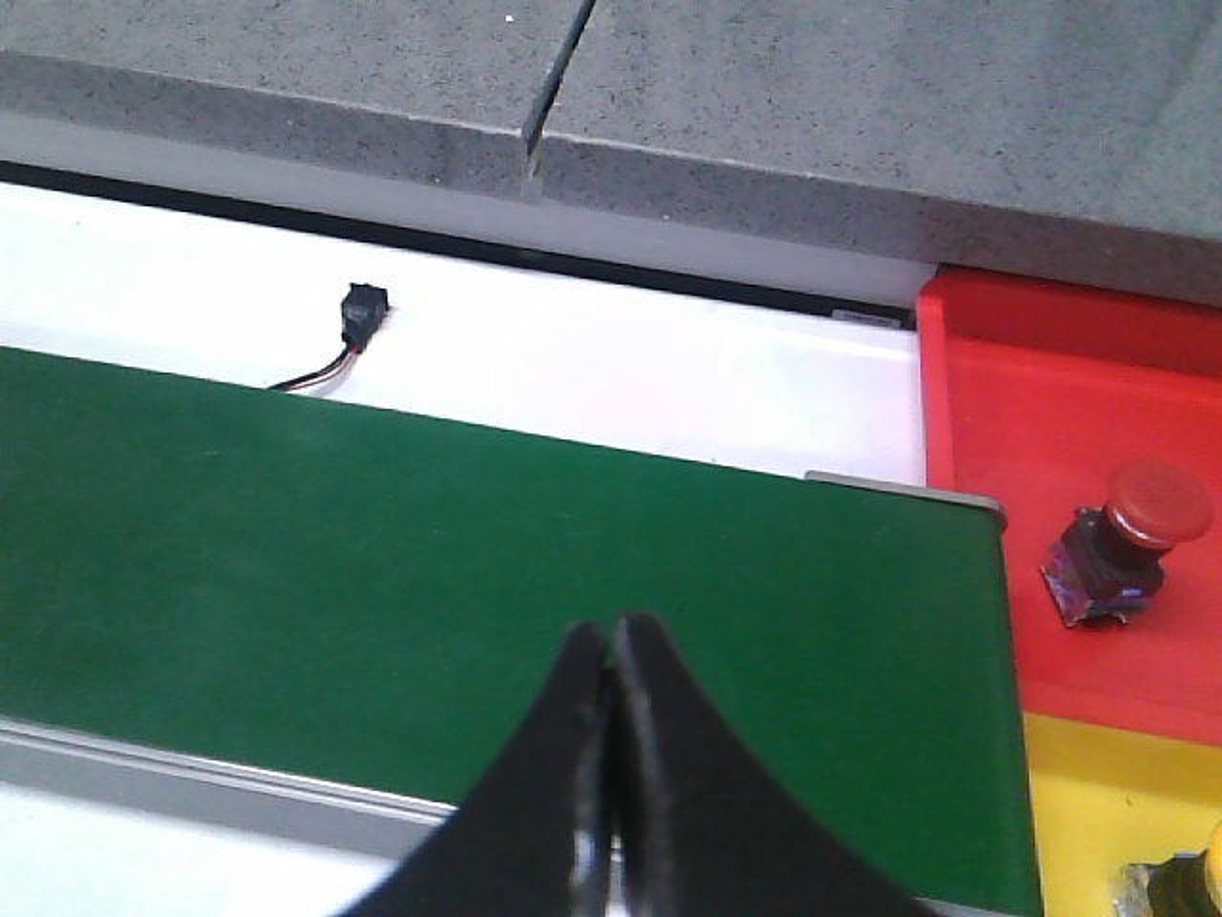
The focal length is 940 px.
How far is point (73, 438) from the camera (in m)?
0.37
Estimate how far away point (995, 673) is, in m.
0.33
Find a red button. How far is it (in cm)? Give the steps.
Position in the image: (1159, 505)
Endpoints: (1159, 461), (1159, 547)
Size in the image = 547 − 461 = 86 px
Actual size ≈ 3.6 cm
Distance = focal length × actual size ÷ size in the image = 940 × 3.6 ÷ 86 = 39.3 cm
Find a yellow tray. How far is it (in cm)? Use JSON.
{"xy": [1121, 797], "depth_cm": 36.6}
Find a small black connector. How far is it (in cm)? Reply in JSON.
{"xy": [367, 304], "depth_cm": 50.6}
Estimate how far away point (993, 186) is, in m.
0.46
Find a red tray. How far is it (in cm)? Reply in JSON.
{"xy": [1054, 383], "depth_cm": 51.1}
